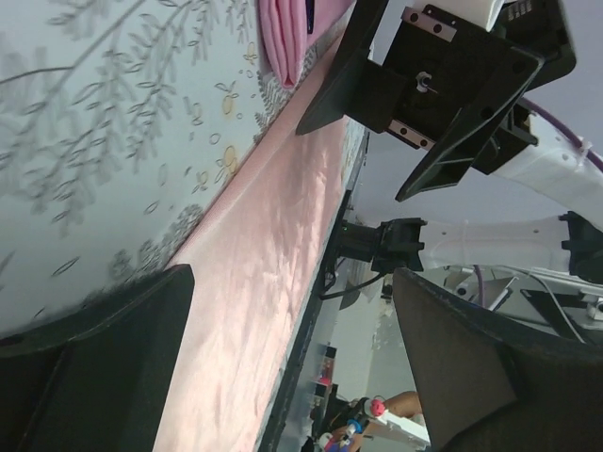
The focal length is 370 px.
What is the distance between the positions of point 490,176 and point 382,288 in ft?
8.34

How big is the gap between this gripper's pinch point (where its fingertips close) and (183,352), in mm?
66

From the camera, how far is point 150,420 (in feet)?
0.36

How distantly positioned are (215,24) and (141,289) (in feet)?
0.34

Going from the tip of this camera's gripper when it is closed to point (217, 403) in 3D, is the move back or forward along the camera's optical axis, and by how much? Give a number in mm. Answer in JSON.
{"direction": "forward", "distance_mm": 78}

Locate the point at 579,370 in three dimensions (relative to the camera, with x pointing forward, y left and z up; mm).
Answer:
(52, -41, -20)

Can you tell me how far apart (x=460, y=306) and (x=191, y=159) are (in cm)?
10.8

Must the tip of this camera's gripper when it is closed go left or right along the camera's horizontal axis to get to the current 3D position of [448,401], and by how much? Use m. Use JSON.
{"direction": "right", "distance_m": 0.042}

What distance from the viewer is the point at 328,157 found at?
16.23 inches

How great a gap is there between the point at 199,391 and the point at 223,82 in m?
0.16

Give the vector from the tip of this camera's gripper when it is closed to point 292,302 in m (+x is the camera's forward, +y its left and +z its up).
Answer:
(0.234, 0.000, -0.058)

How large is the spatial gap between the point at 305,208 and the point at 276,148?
0.13 metres

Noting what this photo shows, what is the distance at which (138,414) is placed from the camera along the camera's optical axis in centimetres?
10.1

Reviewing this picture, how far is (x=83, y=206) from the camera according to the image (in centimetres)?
9.8

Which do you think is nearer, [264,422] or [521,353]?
[521,353]

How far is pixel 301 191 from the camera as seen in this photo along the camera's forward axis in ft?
1.08

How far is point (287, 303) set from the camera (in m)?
0.36

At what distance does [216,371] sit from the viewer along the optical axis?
8.44 inches

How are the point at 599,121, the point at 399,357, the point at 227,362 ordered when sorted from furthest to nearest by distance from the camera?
the point at 399,357 > the point at 599,121 > the point at 227,362

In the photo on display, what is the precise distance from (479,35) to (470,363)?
0.25m

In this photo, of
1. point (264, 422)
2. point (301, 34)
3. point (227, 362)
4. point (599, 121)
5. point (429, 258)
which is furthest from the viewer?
point (599, 121)

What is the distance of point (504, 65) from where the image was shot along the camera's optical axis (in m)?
0.24

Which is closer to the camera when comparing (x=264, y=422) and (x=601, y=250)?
(x=264, y=422)

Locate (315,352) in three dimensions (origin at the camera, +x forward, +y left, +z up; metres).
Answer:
(0.706, -0.040, -0.236)

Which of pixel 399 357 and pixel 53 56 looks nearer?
pixel 53 56

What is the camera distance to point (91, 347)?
78mm

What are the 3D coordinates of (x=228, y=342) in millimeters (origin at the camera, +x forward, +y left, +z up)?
(226, 40, -69)
